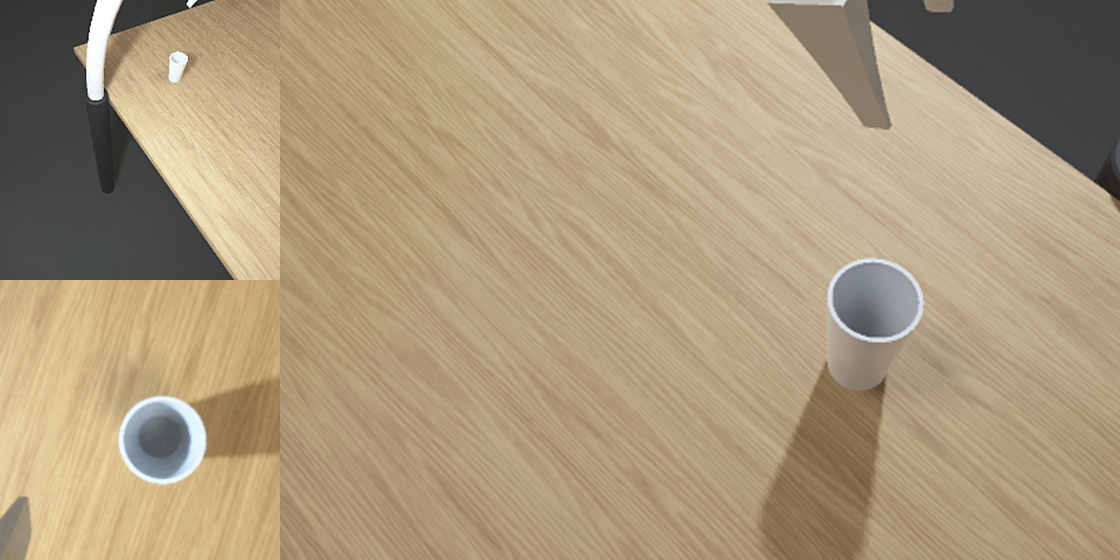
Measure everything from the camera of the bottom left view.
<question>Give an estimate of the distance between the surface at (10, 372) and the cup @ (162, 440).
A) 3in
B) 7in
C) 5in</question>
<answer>B</answer>
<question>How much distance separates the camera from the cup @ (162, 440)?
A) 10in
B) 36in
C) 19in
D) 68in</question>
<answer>C</answer>
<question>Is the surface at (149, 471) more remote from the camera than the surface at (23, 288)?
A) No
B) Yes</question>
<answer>A</answer>
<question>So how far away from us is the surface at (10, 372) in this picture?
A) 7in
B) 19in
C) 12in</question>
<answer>B</answer>
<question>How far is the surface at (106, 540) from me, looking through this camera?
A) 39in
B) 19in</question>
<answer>B</answer>
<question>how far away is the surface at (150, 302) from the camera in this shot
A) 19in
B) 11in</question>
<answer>A</answer>
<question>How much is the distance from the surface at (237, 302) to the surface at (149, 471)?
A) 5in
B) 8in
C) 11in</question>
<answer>B</answer>
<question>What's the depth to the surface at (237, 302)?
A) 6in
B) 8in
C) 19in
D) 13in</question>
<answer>C</answer>
